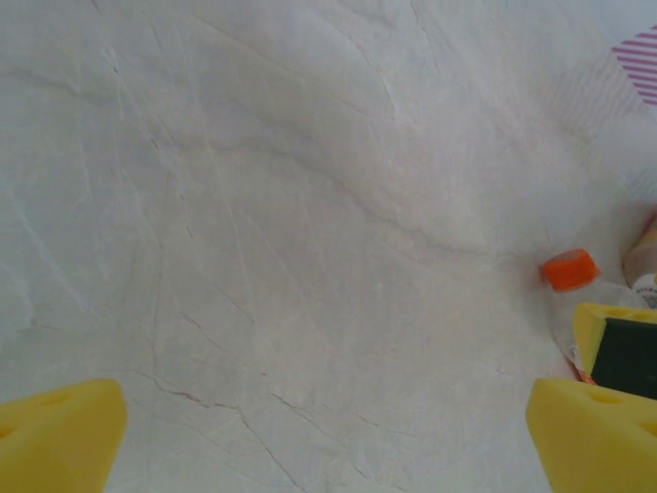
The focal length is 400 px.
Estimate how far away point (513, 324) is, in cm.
26.8
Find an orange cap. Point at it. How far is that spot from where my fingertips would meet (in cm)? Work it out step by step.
Where the fingertips would meet: pixel (326, 400), depth ≈ 9.3 cm
Orange cap: pixel (569, 269), depth ≈ 26.7 cm
Forward = object depth - fingertip depth = 26.7 - 9.3 = 17.4 cm
Right of the fingertips ≈ 16.4 cm
Down from the fingertips ≈ -2.1 cm
Total distance = √(forward² + right² + down²) = √(17.4² + 16.4² + (-2.1)²) = 24.0 cm
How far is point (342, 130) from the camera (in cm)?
21.6
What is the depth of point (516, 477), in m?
0.249
